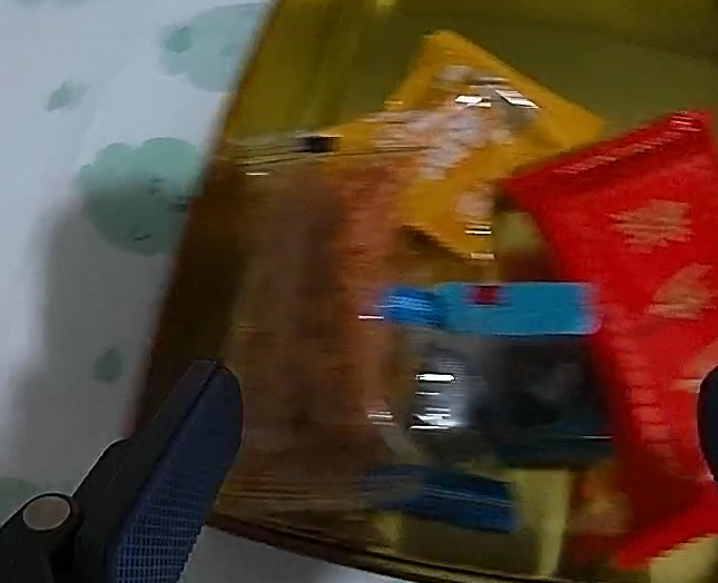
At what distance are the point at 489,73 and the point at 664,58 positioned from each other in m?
0.077

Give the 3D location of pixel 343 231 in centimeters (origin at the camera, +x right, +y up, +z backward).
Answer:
(-0.4, 1.5, -17.6)

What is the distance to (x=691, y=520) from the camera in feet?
0.440

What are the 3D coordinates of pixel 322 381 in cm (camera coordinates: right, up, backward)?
(-0.9, -2.2, -16.8)

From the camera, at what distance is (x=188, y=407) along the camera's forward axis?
100mm

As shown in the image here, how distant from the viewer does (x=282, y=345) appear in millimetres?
173

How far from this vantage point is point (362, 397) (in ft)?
0.540

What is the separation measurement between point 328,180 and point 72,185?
120 millimetres

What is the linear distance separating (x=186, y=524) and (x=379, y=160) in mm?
120

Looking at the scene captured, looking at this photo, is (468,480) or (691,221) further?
(468,480)

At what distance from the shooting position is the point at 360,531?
0.179 meters

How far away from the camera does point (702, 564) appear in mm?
171

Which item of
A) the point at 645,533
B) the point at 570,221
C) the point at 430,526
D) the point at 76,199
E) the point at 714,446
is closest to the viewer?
the point at 714,446

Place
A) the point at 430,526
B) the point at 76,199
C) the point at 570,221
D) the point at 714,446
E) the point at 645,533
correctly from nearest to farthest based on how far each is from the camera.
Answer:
1. the point at 714,446
2. the point at 645,533
3. the point at 570,221
4. the point at 430,526
5. the point at 76,199

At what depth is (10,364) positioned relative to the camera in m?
0.226

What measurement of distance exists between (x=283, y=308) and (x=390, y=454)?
0.149ft

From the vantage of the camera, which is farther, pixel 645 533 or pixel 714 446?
pixel 645 533

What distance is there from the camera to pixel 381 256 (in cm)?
17.4

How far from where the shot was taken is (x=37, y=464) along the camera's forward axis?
21.2 centimetres

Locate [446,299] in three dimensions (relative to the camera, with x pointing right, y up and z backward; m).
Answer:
(0.022, -0.002, -0.175)

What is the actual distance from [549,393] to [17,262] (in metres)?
0.196

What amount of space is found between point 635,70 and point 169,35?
18.7 cm

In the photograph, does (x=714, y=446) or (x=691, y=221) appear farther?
(x=691, y=221)
